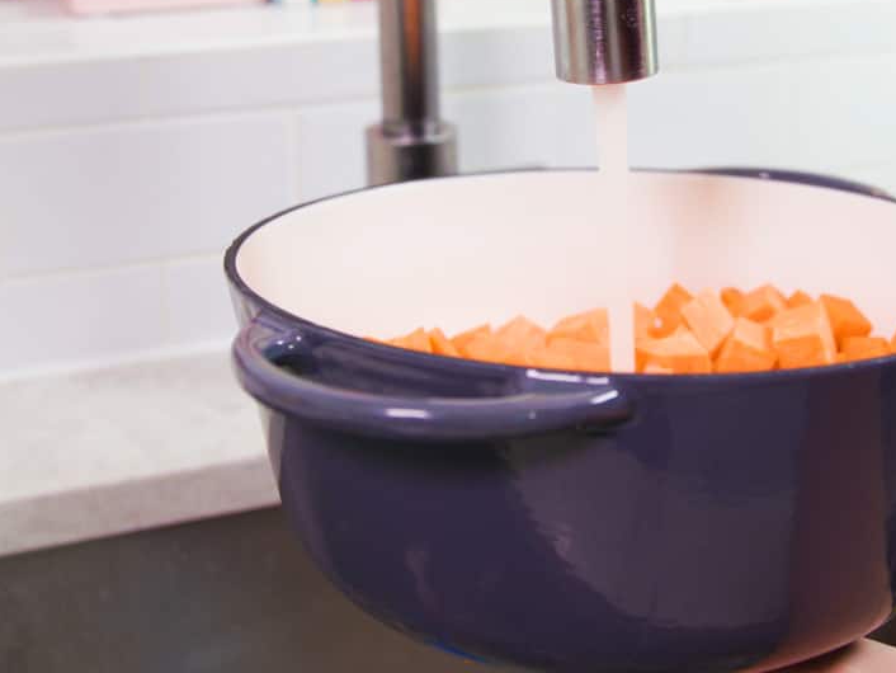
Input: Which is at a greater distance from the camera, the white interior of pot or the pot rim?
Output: The white interior of pot
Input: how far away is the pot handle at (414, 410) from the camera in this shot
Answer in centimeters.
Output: 65.1 cm
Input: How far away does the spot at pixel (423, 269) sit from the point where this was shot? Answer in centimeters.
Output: 83.7 cm
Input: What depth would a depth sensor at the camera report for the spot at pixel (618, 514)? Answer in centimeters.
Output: 66.6 cm
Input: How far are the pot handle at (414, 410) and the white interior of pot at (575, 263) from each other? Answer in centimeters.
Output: 21.3 cm
